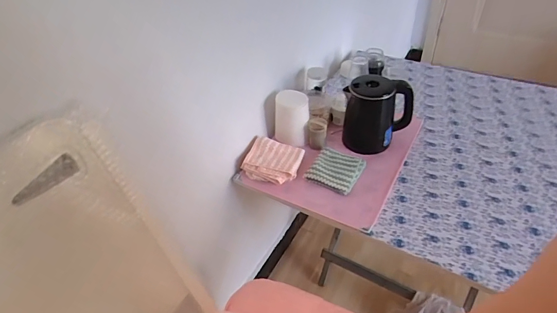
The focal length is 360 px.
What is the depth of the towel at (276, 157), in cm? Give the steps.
Edges: (243, 158), (296, 175)
True size ≈ 14.0 cm
Apparent size = √((296 - 243)² + (175 - 158)²) = 56 px
Depth = focal length × true size / apparent size = 360 × 14.0 / 56 = 90.0 cm
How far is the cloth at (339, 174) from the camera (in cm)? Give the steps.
Edges: (314, 159), (358, 179)
True size ≈ 11.9 cm
Apparent size = √((358 - 314)² + (179 - 159)²) = 48 px
Depth = focal length × true size / apparent size = 360 × 11.9 / 48 = 89.2 cm
